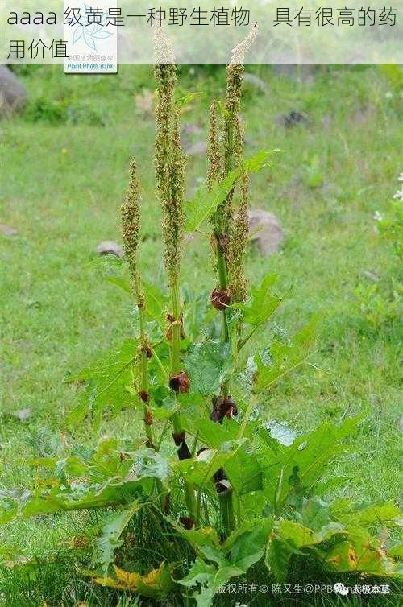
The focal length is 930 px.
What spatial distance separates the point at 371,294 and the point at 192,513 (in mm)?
3298

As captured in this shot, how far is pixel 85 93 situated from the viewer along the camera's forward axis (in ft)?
36.8

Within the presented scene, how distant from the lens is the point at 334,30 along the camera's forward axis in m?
11.9

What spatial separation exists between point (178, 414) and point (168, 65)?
951 mm

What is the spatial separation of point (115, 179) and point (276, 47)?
3718mm

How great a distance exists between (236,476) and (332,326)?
10.5 ft

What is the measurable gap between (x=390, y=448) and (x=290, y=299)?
2.25 metres

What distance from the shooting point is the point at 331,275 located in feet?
22.4

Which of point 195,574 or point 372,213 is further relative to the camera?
point 372,213

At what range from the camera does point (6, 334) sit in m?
5.93

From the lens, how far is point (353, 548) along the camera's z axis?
2625mm

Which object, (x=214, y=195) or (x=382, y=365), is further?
(x=382, y=365)

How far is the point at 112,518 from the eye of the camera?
252 cm

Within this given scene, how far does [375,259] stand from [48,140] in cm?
441

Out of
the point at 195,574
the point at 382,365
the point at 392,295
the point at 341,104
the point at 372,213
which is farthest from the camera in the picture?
the point at 341,104

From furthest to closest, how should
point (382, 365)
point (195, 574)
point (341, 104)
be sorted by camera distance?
point (341, 104) → point (382, 365) → point (195, 574)

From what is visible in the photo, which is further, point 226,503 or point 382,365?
point 382,365

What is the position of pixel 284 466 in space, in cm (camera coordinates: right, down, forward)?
(24, 47, 264)

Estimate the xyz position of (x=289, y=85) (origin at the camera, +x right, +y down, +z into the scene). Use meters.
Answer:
(1.06, -2.63, 11.15)

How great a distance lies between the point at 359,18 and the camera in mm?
10805

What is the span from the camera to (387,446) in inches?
168

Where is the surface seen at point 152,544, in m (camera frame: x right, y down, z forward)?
(-0.15, 0.73, 2.80)

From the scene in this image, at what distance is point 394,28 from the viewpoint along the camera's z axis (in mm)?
11930
